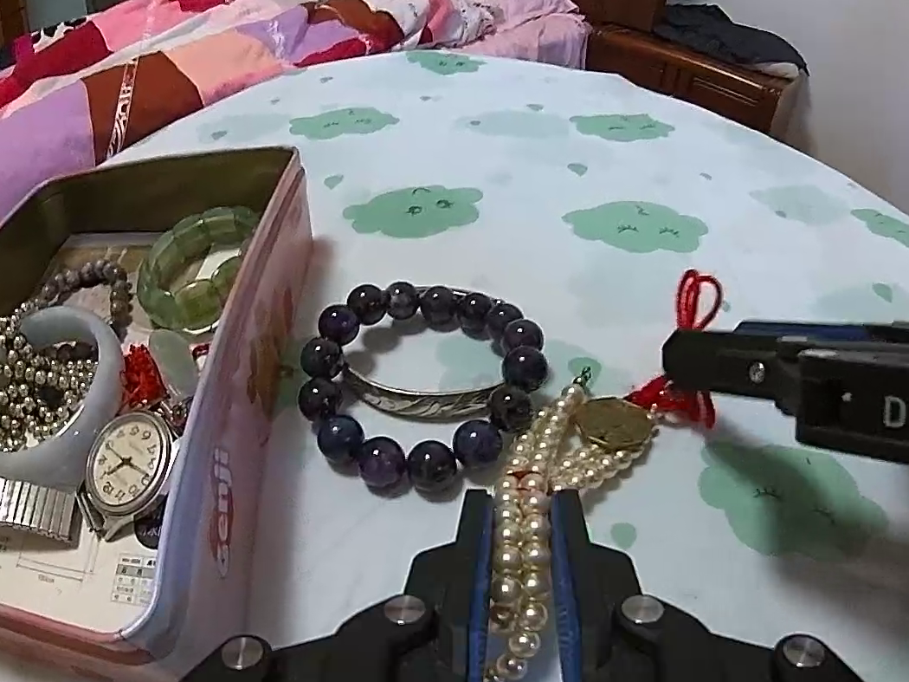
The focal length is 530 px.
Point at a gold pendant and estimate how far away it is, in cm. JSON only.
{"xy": [611, 424], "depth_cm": 15.7}
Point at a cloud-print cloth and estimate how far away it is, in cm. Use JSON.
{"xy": [598, 162], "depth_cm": 28.9}
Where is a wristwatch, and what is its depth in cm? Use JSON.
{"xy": [126, 465], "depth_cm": 12.5}
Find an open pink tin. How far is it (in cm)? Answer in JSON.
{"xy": [235, 465], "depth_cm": 12.1}
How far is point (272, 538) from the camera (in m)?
0.131
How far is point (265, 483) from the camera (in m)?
0.142
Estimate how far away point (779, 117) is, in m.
1.124
